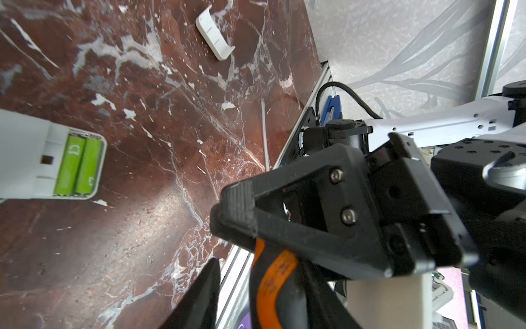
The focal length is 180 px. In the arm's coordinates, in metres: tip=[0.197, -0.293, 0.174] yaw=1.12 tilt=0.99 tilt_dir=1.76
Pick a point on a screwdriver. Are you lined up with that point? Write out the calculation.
Screwdriver: at (270, 281)
Going straight down, the gripper lands at: (142, 222)
Gap right in the picture ~ -0.012 m, after correcting for the viewing angle (in raw pixels, the point is right of the landing spot)
Gap up in the picture ~ 0.004 m
Picture right, in the arm's axes = (cos(yaw), sin(yaw)) = (cos(1.12), sin(1.12)) = (0.436, 0.900)
Picture up, in the arm's axes = (-sin(yaw), cos(yaw)) = (-0.900, 0.436)
Move = gap right * picture right + gap up * picture up = -0.012 * (0.436, 0.900) + 0.004 * (-0.900, 0.436) = (-0.009, -0.009) m
Goal = tip + move = (0.197, -0.293) + (-0.009, -0.009) = (0.188, -0.302) m
Distance to move = sqrt((-0.009)**2 + (-0.009)**2) = 0.013 m
Lined up (within 0.02 m)? 0.013 < 0.02, so yes
